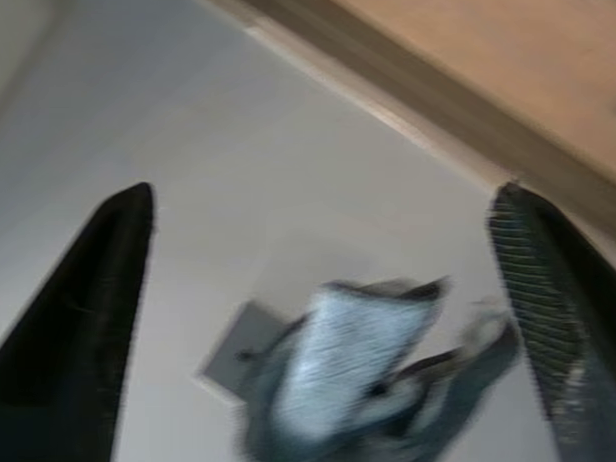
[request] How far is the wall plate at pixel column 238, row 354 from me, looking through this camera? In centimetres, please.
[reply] 63.9 cm
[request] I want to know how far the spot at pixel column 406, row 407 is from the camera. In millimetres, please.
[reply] 351 mm
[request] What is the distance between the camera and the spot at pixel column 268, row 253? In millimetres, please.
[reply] 651 mm
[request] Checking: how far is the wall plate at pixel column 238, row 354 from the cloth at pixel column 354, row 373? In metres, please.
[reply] 0.319 m
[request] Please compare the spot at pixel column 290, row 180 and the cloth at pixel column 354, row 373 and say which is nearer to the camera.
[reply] the cloth at pixel column 354, row 373
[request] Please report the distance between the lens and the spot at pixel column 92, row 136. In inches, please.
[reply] 25.5 in
